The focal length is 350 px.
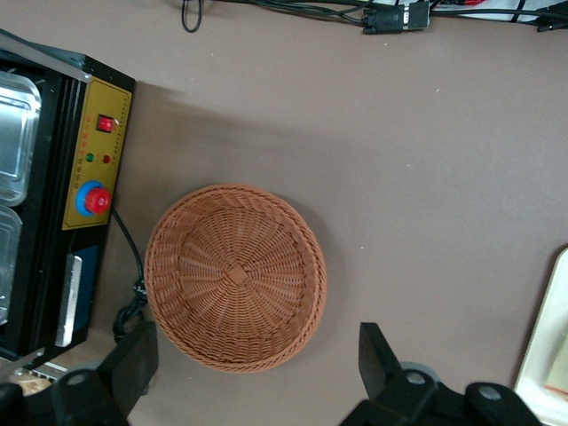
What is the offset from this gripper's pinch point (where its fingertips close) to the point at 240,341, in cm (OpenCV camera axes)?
(-6.2, 15.1, 40.1)

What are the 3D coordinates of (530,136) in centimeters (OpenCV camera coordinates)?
(33.8, -11.3, 47.4)

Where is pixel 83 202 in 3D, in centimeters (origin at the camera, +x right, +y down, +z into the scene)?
(-31.1, -2.3, 52.5)

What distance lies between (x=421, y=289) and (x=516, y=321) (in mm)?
138

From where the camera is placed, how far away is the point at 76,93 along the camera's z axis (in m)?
0.471

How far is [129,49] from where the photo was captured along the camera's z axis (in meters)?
0.586

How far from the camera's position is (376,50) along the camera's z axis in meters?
0.506

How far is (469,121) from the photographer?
1.602 ft

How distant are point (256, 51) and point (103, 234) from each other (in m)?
0.406

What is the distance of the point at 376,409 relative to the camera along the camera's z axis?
8.5 cm

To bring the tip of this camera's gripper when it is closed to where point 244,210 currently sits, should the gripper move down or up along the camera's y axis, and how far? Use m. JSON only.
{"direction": "up", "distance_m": 0.063}

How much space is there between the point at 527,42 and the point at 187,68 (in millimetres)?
502

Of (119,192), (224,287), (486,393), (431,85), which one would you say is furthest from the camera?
(119,192)

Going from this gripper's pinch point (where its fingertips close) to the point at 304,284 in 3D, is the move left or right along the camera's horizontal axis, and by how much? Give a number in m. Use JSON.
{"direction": "right", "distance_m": 0.041}

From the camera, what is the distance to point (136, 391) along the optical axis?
0.127m

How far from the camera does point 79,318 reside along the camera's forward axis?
59.2 cm

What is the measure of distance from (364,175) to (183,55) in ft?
1.170

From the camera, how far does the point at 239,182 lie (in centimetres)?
56.4

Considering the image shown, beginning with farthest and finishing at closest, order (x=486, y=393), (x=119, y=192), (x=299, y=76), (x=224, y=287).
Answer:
(x=119, y=192), (x=224, y=287), (x=299, y=76), (x=486, y=393)

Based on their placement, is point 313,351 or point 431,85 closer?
point 431,85

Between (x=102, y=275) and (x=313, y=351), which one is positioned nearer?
(x=313, y=351)

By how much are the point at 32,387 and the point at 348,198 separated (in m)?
0.685

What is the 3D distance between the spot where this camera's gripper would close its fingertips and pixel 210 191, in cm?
38.0

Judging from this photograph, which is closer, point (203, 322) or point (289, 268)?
point (289, 268)

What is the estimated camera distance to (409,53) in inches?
19.57

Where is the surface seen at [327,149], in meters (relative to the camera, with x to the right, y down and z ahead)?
(0.064, -0.105, 0.532)

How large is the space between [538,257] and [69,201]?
682 mm
